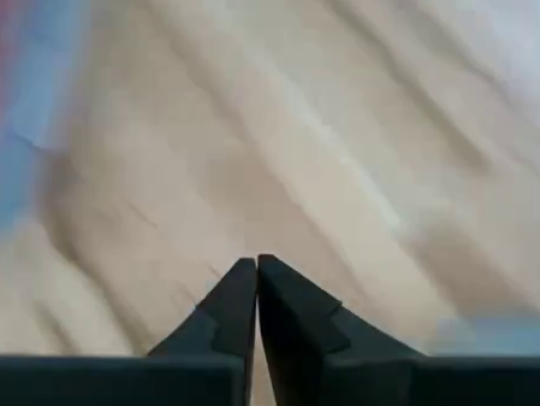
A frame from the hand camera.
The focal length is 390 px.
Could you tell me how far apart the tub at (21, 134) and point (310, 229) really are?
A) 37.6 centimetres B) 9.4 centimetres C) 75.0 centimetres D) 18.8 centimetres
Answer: D
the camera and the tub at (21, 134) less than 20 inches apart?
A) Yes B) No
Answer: A
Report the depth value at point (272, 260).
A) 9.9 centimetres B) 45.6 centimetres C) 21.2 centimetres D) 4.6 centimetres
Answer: A
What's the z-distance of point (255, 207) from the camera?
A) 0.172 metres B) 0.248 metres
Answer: B
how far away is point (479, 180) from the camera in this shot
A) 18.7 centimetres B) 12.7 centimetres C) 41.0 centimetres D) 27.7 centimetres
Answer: D
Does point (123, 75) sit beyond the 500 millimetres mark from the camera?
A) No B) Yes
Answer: A
